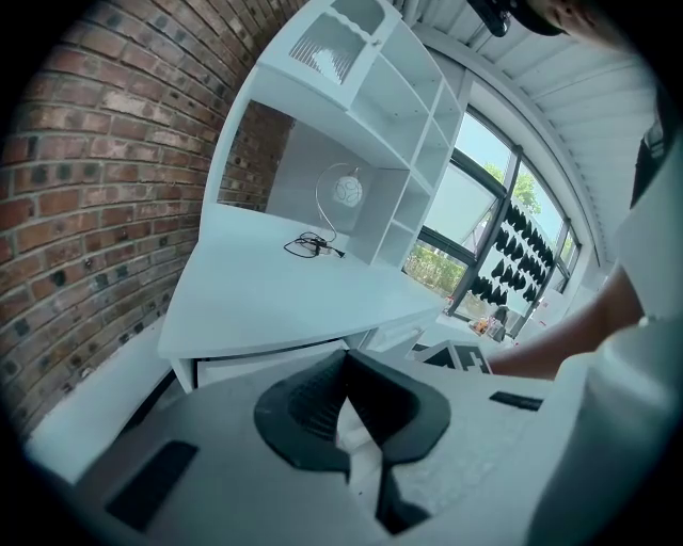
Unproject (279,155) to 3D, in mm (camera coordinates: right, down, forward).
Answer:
(-459, -828, 959)

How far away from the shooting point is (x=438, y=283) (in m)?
1.718

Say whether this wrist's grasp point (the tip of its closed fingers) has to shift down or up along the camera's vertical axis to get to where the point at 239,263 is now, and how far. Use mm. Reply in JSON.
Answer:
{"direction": "up", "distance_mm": 71}

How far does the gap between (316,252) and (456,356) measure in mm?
557

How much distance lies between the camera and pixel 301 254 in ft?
1.933

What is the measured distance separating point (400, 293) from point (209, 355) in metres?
0.595

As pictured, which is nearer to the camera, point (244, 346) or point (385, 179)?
point (244, 346)

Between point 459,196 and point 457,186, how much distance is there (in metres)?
0.115

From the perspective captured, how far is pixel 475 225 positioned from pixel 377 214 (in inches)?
58.99

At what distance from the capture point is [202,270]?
0.884 ft

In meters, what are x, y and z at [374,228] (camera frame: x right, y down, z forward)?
(0.158, -0.222, 0.819)

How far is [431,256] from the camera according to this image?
5.278 ft

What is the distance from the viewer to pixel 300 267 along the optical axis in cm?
48.1

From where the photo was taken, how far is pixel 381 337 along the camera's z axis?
427mm

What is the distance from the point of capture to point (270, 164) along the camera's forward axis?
91.9 centimetres

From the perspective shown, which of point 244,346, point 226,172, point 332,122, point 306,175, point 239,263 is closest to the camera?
point 244,346

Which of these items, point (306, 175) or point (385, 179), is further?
point (306, 175)

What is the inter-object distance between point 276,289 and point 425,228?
58.42 inches

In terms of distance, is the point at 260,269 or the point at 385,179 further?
the point at 385,179

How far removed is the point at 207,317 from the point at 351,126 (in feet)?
2.297

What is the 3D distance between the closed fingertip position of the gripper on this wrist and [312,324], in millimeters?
177

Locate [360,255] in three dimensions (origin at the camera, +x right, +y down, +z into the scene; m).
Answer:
(0.091, -0.087, 0.879)

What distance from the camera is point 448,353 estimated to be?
0.483 ft

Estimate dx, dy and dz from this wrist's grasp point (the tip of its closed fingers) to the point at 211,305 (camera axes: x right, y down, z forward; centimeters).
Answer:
(-21.5, 0.1, 10.0)

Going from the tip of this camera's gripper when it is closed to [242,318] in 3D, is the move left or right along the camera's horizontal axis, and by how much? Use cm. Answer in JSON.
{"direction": "left", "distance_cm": 16.2}

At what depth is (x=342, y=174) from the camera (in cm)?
95.4

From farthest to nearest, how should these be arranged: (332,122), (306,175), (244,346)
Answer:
(306,175), (332,122), (244,346)
